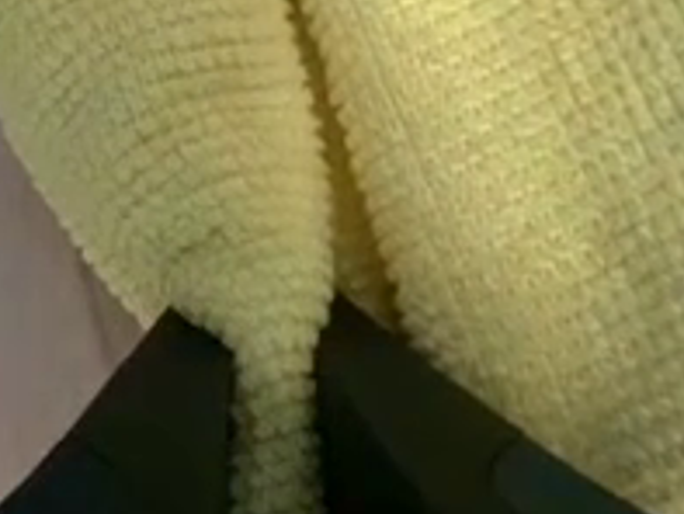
The distance between the lens and the point at <171, 29> is 10.2cm.
The point at <609, 355> is at a depth of 10.2cm.
The point at <678, 328> is at a depth of 10.0cm.
The distance separating the point at <383, 112> and the point at <678, 328> is roughly 3.1cm.
The camera is separated from the point at <595, 269> by 10.2cm.
The distance from the point at <626, 1> to the point at <609, 355> is 3.1cm.
